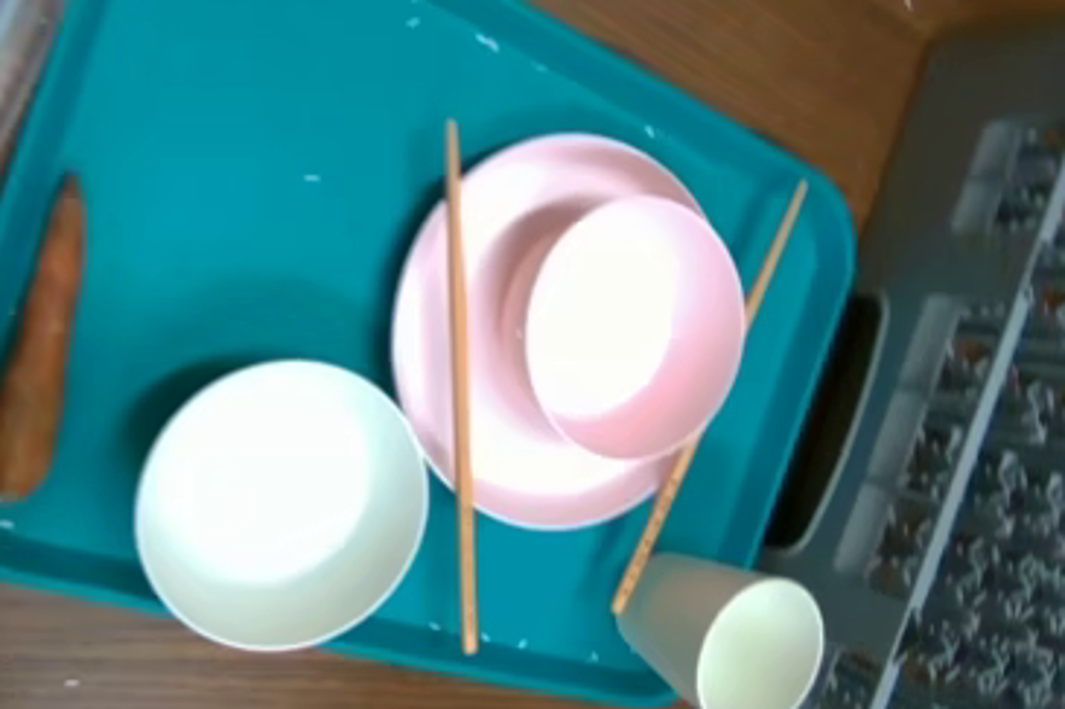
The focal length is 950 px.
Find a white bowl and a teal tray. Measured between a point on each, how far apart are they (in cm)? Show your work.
White bowl: pixel (284, 494), depth ~ 40.6 cm
Teal tray: pixel (278, 45), depth ~ 39.3 cm
Difference in the image plane ~ 18.8 cm
Depth difference = 40.6 - 39.3 = 1.3 cm
Distance = sqrt(difference in the image plane**2 + depth difference**2) = sqrt(18.8**2 + 1.3**2) = 18.8 cm
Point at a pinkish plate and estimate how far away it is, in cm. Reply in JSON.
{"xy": [550, 488], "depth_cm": 47.3}
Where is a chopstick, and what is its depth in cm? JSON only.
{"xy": [634, 570], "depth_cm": 47.6}
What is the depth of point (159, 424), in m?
0.399
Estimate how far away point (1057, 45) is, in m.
0.480
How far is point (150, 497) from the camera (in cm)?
35.9
